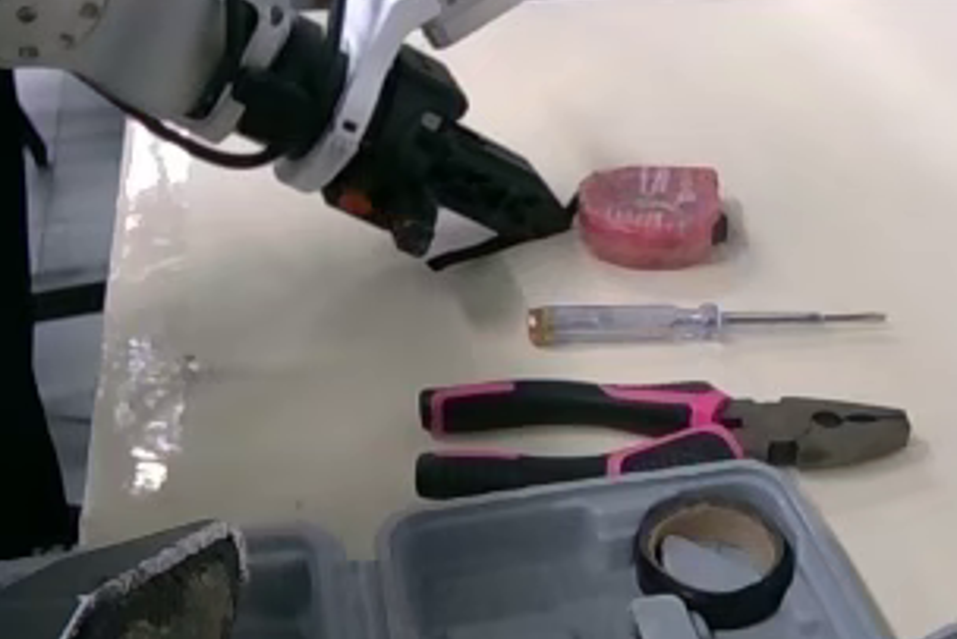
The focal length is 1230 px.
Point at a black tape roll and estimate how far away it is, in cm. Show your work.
Position in the image: (706, 517)
Endpoints: (642, 520), (784, 594)
Span in pixels = sqrt((784 - 642)^2 + (594 - 520)^2) = 160 px
True span: about 4.4 cm
Depth = focal length * true span / span in pixels = 1230 * 4.4 / 160 = 33.8 cm
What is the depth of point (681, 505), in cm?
34.4
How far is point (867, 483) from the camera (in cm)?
38.3
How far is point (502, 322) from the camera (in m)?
0.45
